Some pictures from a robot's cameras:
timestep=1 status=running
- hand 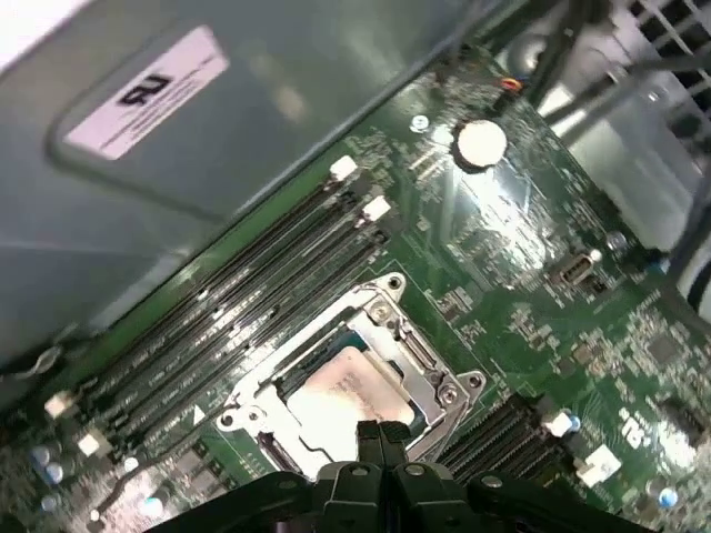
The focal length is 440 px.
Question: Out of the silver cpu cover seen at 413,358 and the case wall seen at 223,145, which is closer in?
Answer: case wall

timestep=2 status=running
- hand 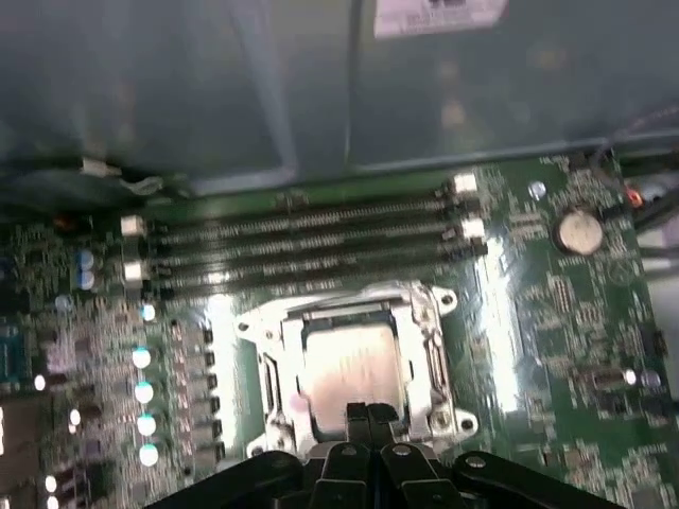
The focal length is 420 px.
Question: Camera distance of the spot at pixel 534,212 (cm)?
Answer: 20.1

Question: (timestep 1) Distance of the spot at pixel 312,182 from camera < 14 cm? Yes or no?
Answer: No

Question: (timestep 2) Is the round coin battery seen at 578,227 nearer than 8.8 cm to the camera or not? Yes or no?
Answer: No

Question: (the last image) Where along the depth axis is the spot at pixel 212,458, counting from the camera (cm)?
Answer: 18.3

